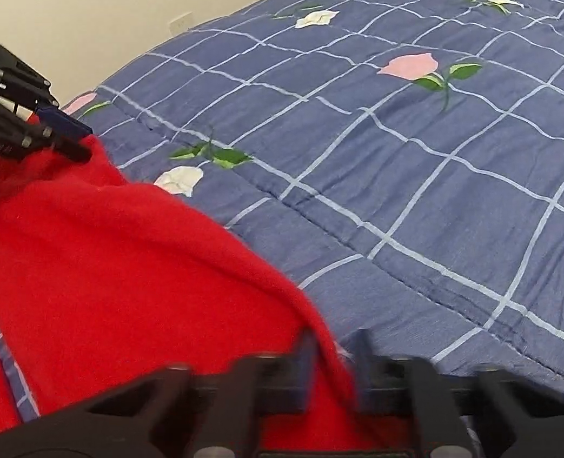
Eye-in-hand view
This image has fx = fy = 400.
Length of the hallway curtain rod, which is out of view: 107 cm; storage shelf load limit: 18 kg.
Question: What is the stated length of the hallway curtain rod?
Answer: It is 107 cm.

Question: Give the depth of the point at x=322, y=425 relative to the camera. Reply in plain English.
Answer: Along the camera's viewing axis, the point at x=322, y=425 is 12.2 centimetres out.

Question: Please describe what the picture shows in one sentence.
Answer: A piece of red fabric is held by a black gripper at the left above a blue bed cover with pale grid lines and pink and white flowers, while blurred dark gripper parts appear in the foreground.

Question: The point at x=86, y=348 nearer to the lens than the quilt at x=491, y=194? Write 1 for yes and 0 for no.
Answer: 1

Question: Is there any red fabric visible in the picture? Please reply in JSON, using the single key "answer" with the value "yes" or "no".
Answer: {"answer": "yes"}

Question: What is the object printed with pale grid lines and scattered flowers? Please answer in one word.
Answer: Bedspread

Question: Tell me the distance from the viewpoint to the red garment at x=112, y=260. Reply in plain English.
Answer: In camera coordinates, the red garment at x=112, y=260 has a depth of 19.2 centimetres.

